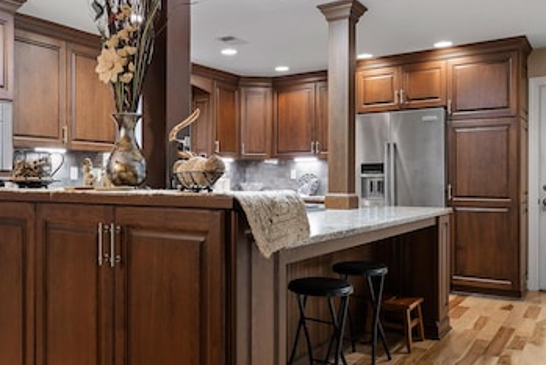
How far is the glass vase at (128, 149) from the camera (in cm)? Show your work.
Edge pixels: (125, 112), (125, 187)
True size ≈ 27.6 cm
Size in the image = 187 − 112 = 75 px
Focal length ≈ 530 px
Depth = focal length × true size ÷ size in the image = 530 × 27.6 ÷ 75 = 195.0 cm
